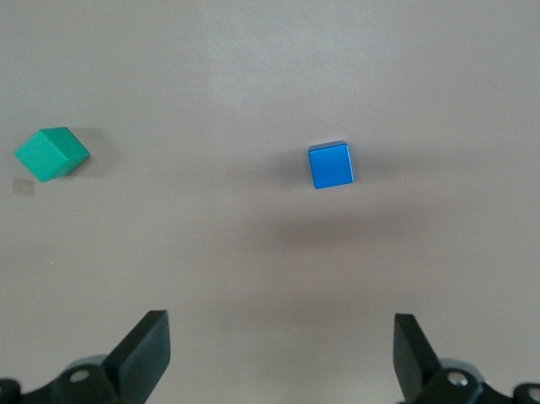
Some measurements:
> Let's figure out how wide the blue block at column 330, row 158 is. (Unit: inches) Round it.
~2 inches
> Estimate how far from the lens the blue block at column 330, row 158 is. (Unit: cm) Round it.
~47 centimetres
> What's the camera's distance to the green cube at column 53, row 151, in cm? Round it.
~47 centimetres
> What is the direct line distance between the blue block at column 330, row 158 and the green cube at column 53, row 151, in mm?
~342 millimetres
